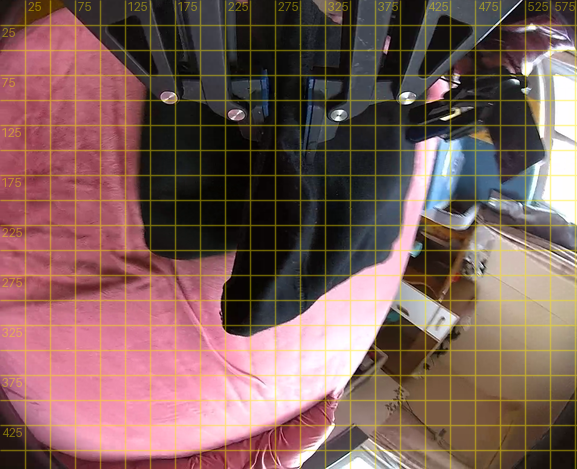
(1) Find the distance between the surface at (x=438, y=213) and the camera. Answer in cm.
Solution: Maybe 86.2 centimetres.
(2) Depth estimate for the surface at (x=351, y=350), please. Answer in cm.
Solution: Roughly 56.5 centimetres from the viewpoint.
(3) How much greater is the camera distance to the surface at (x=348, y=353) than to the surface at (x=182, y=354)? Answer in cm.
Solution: The surface at (x=348, y=353) sits 35.9 centimetres further back.
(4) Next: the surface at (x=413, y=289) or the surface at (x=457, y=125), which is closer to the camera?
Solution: It looks like the surface at (x=457, y=125) is nearer.
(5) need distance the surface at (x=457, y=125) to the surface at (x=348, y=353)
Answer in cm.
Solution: Looks like 64.1 centimetres.
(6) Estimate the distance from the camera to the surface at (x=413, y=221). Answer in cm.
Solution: Approximately 44.8 centimetres.
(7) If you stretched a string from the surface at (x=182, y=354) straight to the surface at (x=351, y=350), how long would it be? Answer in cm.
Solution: Roughly 52.7 centimetres.
